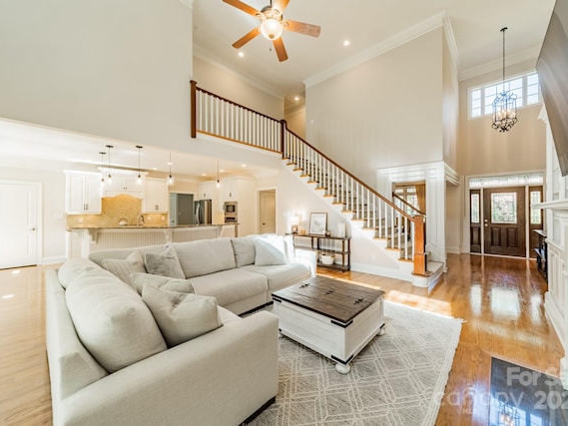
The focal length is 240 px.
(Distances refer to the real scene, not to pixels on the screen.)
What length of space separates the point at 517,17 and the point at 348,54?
3.35 m

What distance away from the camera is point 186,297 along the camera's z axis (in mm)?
1416

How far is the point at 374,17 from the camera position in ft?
15.8

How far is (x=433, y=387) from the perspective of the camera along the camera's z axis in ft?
5.56

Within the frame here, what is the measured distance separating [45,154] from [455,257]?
10192mm

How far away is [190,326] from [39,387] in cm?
157

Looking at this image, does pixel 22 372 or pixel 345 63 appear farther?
pixel 345 63

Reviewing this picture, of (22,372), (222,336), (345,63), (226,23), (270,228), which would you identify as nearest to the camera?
(222,336)

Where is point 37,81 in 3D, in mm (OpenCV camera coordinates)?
(-3137, -1682, 3107)

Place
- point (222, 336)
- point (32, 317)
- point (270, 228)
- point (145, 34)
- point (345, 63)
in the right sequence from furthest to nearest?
point (270, 228) → point (345, 63) → point (145, 34) → point (32, 317) → point (222, 336)

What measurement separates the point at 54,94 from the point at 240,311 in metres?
3.74

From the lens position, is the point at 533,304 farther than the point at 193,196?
No

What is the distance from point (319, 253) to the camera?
17.2 feet

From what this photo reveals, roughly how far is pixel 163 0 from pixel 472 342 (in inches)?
265

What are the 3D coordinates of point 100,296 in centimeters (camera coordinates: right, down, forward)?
(-92, 42, 122)

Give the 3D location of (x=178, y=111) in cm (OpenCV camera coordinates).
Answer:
(-193, -187, 440)

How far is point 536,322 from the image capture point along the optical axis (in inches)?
102

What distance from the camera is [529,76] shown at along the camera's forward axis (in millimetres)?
5749

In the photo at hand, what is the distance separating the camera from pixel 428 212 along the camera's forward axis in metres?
5.14

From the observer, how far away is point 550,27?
150 cm

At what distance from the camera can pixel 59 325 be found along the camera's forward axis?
1.18 metres

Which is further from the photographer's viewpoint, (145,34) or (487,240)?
(487,240)

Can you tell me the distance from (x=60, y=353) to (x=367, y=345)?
88.3 inches
